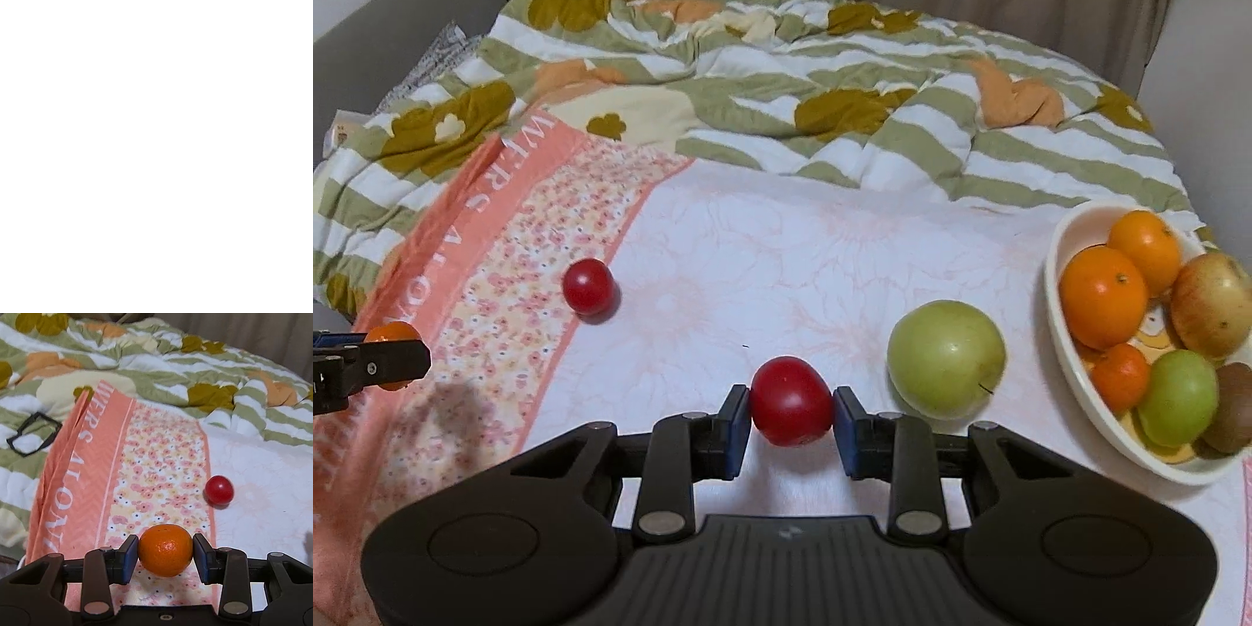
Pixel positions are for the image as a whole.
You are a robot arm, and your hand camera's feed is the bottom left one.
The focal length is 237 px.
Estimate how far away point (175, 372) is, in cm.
73.0
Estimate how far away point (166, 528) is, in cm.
14.6
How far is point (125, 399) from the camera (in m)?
0.35
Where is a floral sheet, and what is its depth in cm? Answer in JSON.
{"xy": [166, 469], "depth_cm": 27.6}
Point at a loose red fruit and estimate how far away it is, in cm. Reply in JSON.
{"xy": [218, 490], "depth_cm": 24.6}
